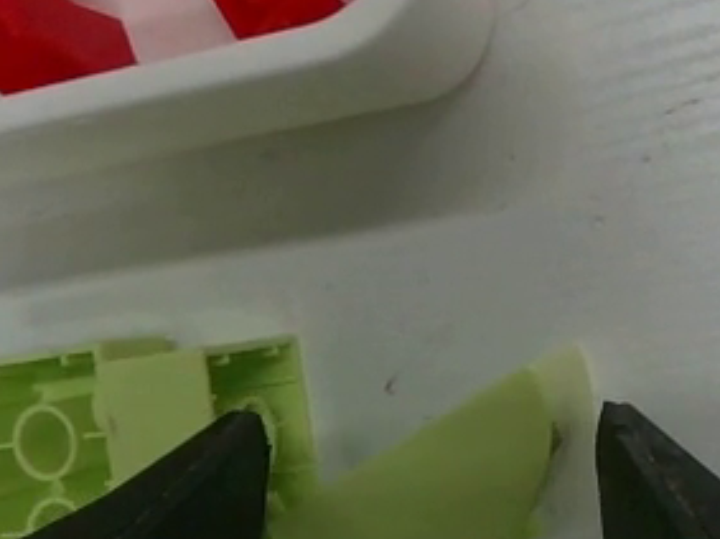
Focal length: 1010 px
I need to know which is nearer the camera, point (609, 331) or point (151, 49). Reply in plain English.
Pretty sure it's point (609, 331).
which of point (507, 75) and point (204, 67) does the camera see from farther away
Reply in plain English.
I'd go with point (507, 75).
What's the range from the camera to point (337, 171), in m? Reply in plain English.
0.178 meters or so.
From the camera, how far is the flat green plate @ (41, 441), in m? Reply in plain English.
Maybe 0.177 meters.
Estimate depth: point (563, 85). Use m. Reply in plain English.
Looks like 0.162 meters.
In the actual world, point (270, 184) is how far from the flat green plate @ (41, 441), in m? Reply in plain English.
Somewhere around 0.059 meters.
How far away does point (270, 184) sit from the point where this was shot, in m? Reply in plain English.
Depth: 0.183 meters.
